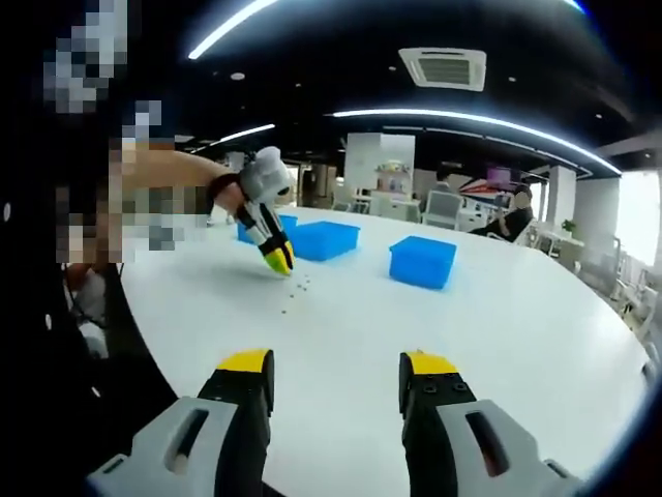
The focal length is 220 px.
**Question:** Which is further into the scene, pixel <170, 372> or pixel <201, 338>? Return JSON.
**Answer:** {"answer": "pixel <201, 338>"}

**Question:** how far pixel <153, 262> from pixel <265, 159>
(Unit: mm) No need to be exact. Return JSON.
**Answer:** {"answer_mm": 363}

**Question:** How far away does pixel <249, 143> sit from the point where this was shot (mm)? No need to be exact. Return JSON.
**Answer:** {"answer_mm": 4255}

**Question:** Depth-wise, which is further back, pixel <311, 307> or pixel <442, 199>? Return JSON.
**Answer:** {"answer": "pixel <442, 199>"}

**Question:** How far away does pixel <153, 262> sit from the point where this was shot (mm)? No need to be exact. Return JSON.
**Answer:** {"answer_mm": 366}

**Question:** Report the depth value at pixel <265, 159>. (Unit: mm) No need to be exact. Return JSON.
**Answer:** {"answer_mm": 290}

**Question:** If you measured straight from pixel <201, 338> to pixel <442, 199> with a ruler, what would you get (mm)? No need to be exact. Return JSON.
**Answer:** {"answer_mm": 2796}

